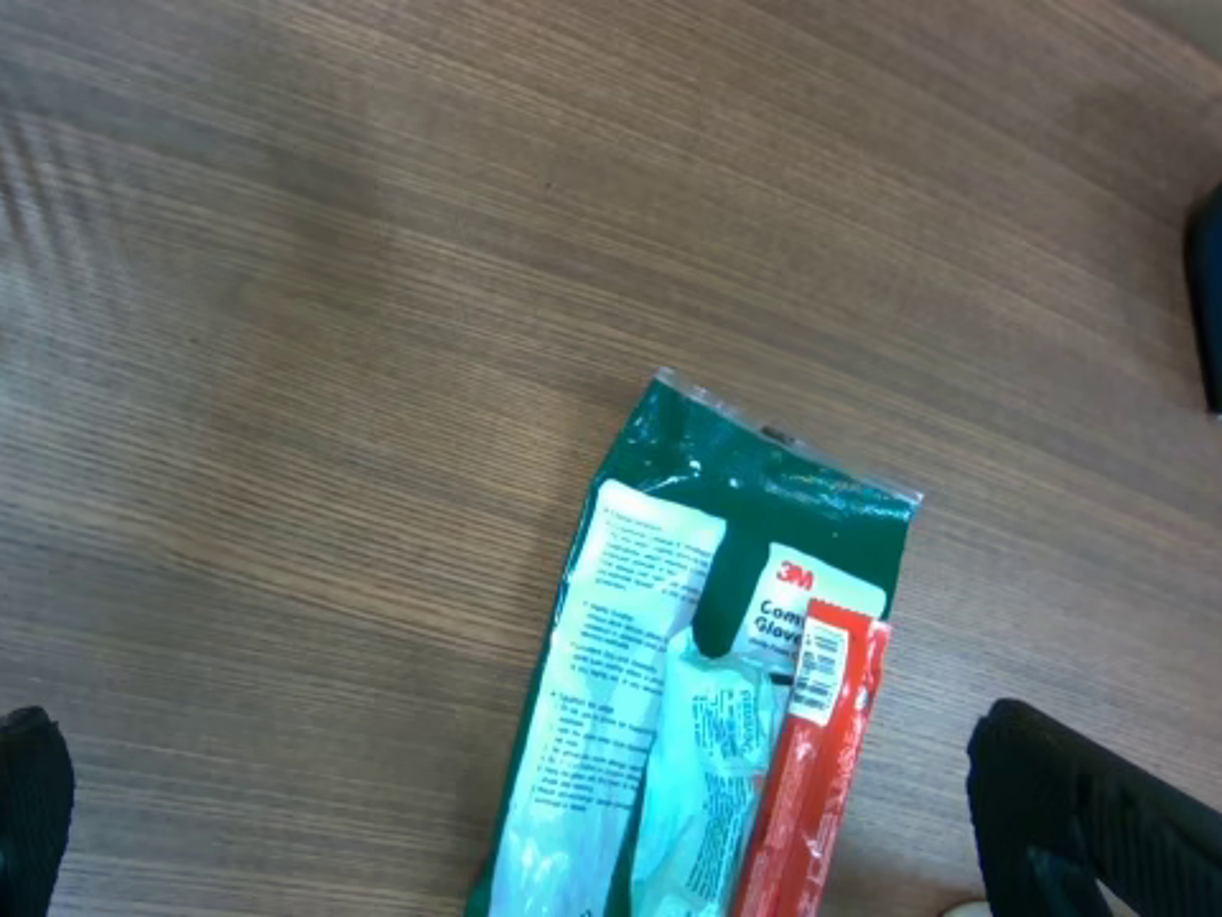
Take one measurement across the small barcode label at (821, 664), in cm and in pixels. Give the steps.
Actual size ~ 3.3 cm
Edges: (811, 720), (829, 625)
Apparent size = sqrt((829 - 811)**2 + (720 - 625)**2) = 97 px
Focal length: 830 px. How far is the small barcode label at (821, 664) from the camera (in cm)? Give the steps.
Depth = focal length * actual size / apparent size = 830 * 3.3 / 97 = 28.2 cm
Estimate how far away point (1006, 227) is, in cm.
37.6
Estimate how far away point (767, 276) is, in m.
0.340
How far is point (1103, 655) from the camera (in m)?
0.377
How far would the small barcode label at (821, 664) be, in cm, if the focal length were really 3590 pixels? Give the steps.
Depth = focal length * actual size / apparent size = 3590 * 3.3 / 97 = 122.1 cm
